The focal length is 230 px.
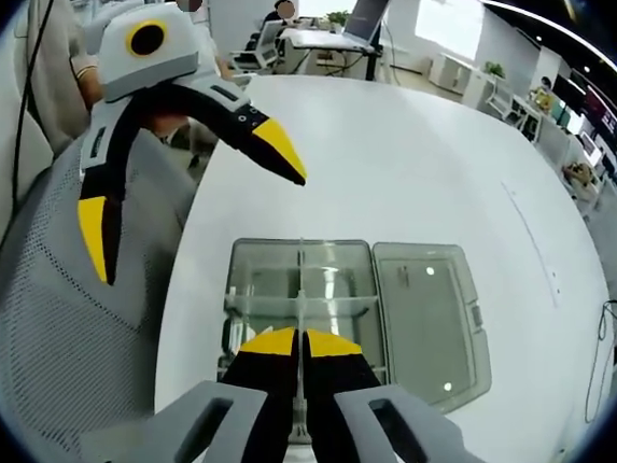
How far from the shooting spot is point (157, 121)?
0.147 metres

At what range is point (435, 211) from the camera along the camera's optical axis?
11.14 inches

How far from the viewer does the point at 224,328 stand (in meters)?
0.149

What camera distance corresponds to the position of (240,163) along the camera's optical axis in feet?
1.039

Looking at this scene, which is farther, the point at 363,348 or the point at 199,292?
the point at 199,292

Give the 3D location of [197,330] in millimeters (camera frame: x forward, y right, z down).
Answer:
(181, -103, 93)

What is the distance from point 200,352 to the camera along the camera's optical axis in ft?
0.554

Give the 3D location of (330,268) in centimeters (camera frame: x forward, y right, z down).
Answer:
(22.5, 2.2, 3.7)

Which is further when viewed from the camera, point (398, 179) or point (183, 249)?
point (398, 179)

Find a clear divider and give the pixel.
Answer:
(300, 277)

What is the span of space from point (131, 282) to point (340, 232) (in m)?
0.246

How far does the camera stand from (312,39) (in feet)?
2.025

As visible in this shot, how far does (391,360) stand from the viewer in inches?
5.61

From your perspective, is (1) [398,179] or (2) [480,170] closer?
(1) [398,179]

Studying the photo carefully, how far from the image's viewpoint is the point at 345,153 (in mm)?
341

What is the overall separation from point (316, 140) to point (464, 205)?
0.266m

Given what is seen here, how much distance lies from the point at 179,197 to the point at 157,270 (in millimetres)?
101

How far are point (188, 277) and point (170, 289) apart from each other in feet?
0.082
